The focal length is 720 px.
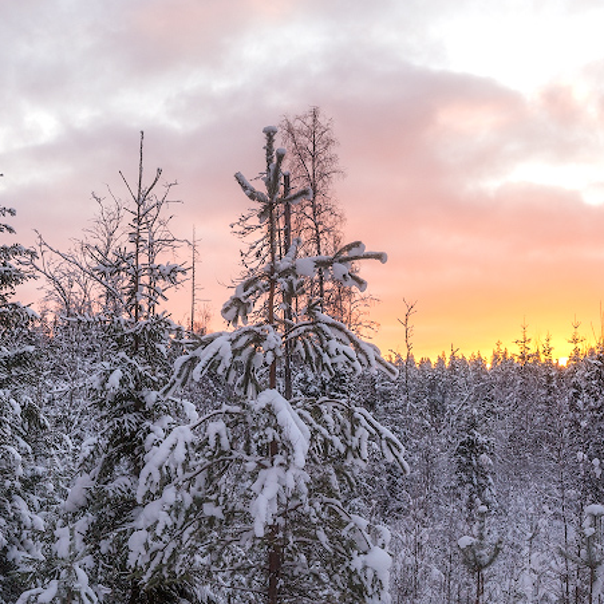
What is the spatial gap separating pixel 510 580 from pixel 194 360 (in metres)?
8.15

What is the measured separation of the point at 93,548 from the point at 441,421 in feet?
98.6

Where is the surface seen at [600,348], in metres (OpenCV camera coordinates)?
(7.73, 1.35, 19.37)

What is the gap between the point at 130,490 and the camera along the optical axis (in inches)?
355

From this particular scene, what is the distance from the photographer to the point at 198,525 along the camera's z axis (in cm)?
741

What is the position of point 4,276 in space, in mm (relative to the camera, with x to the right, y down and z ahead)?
(-5668, -437, 13493)

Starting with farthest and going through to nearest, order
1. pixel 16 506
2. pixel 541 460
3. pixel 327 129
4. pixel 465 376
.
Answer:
pixel 465 376, pixel 541 460, pixel 327 129, pixel 16 506

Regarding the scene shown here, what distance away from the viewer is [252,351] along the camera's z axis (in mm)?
7773

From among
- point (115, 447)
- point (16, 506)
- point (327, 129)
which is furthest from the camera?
point (327, 129)

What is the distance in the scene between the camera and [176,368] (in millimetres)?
7590

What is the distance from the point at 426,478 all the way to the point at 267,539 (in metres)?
17.9

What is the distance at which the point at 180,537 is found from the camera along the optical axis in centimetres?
740

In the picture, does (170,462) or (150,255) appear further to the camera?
(150,255)

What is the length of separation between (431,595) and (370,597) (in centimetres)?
611

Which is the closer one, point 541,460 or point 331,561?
point 331,561

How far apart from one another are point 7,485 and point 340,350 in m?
7.31

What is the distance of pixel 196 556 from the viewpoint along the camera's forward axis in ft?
24.8

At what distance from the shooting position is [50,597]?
6.42 meters

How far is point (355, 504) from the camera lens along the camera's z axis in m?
9.59

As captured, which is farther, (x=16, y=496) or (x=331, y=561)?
(x=16, y=496)

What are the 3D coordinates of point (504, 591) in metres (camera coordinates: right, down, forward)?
(3.52, 5.07, 12.19)

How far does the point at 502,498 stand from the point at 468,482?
14.4 ft

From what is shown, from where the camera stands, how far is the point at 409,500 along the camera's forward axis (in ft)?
57.8
